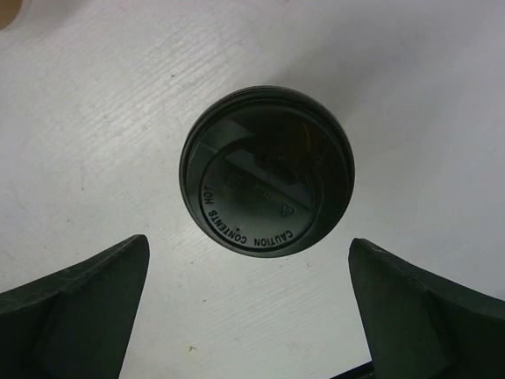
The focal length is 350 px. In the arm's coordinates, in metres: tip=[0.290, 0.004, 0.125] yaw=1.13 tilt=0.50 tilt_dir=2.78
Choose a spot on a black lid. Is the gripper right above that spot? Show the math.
Black lid: pixel (267, 171)
Where the gripper would land: (250, 218)
Offset right in the image ≈ 0.008 m
Offset up in the image ≈ 0.025 m
Image right, in the arm's axes = (cos(yaw), sin(yaw)) = (cos(1.13), sin(1.13)) = (0.427, 0.904)
Image up, in the arm's axes = (-sin(yaw), cos(yaw)) = (-0.904, 0.427)
Move = offset right · image right + offset up · image up = 0.008 · (0.427, 0.904) + 0.025 · (-0.904, 0.427) = (-0.019, 0.018) m
Target = tip + move = (0.290, 0.004) + (-0.019, 0.018) = (0.271, 0.022) m
Distance to move = √((-0.019)² + 0.018²) = 0.026 m
Lined up (within 0.02 m)? 0.026 ≥ 0.02, so no
